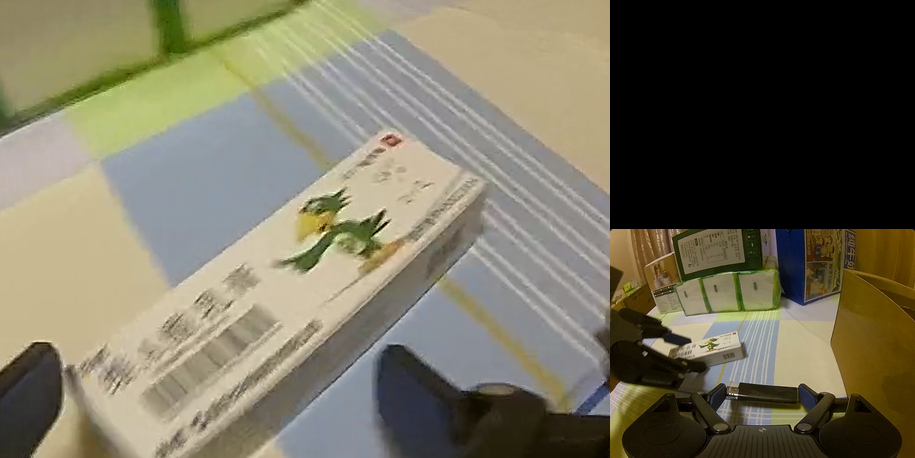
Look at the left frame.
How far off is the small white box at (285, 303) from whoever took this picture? Roughly 17 centimeters.
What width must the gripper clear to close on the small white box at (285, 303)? Roughly 5 centimeters.
